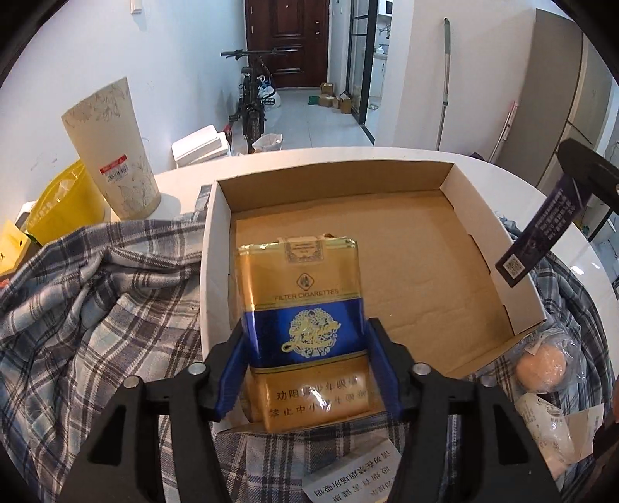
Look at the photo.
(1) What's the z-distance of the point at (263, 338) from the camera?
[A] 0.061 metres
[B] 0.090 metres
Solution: [B]
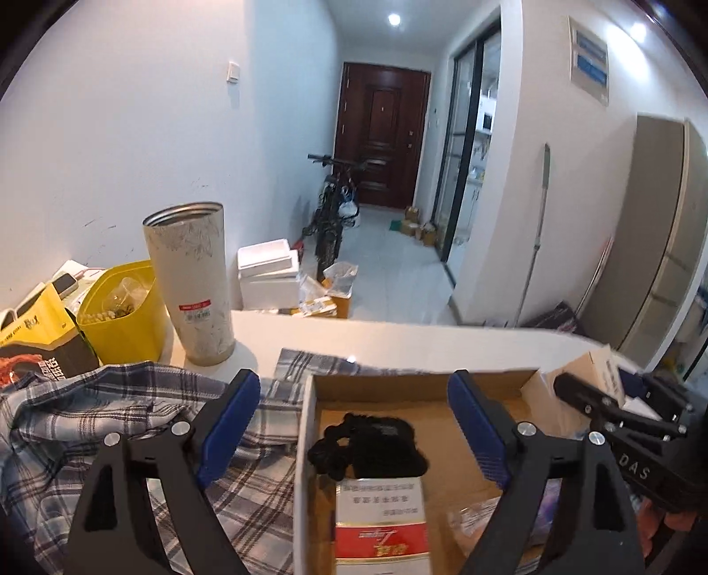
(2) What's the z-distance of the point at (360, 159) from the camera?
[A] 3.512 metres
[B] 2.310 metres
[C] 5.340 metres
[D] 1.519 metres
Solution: [A]
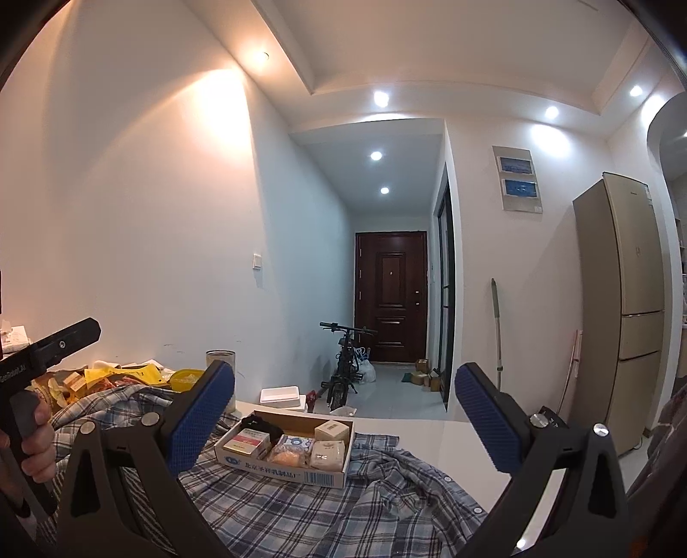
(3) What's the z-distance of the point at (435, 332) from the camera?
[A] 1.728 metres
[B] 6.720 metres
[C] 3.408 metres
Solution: [C]
